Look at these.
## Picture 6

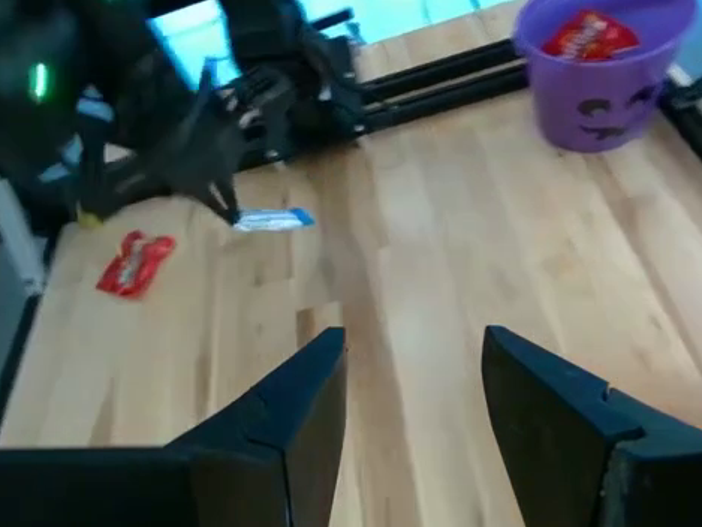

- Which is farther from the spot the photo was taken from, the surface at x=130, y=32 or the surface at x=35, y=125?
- the surface at x=130, y=32
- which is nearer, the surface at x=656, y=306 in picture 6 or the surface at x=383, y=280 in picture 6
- the surface at x=656, y=306 in picture 6
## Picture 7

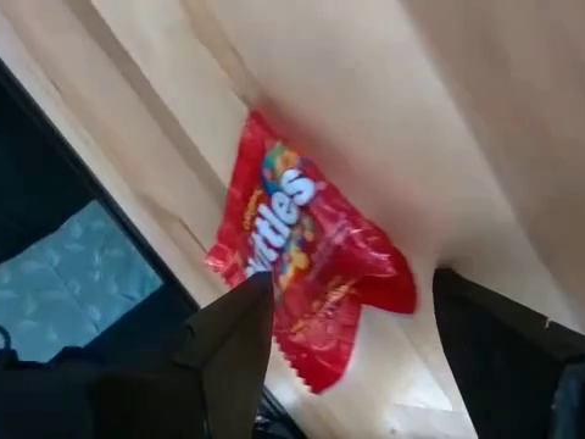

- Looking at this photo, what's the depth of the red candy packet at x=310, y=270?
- approx. 11.0 centimetres
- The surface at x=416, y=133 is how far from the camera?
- approx. 8.2 centimetres
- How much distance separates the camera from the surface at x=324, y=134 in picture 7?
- approx. 9.8 centimetres
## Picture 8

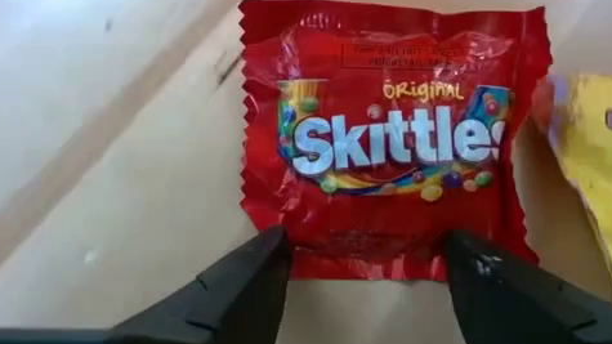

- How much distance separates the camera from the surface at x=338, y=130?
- approx. 10.2 centimetres
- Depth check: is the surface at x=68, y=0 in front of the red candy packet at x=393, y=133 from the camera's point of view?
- no
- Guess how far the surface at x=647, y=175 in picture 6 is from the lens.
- approx. 44.5 centimetres
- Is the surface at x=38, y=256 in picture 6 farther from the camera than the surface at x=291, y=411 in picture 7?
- yes
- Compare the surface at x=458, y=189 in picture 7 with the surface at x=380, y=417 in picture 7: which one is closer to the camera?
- the surface at x=458, y=189 in picture 7
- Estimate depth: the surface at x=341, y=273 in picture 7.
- approx. 10.4 centimetres
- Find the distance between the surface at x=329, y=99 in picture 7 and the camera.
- approx. 9.1 centimetres
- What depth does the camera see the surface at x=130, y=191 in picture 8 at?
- approx. 10.9 centimetres
